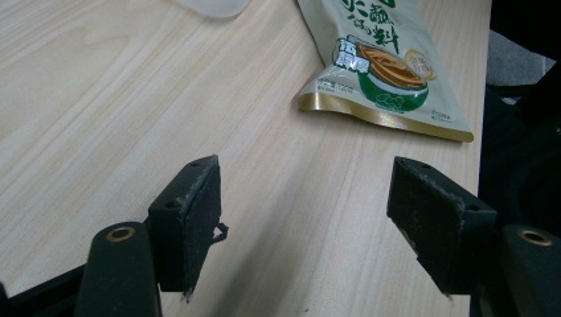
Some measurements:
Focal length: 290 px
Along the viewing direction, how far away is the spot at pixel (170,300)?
~4.6in.
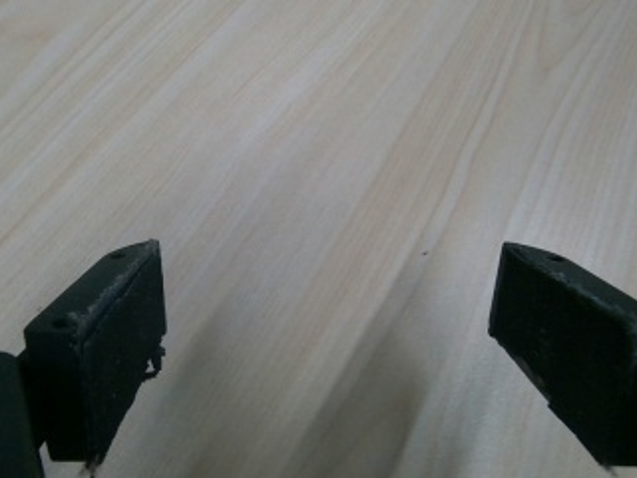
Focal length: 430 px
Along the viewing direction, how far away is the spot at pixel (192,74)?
~6.1in.
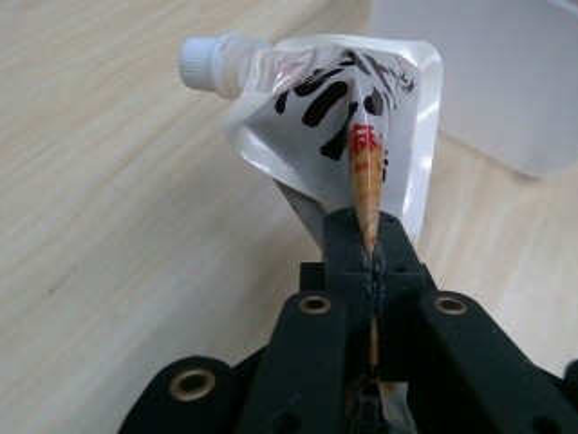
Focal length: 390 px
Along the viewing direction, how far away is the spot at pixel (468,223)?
~7.5in.
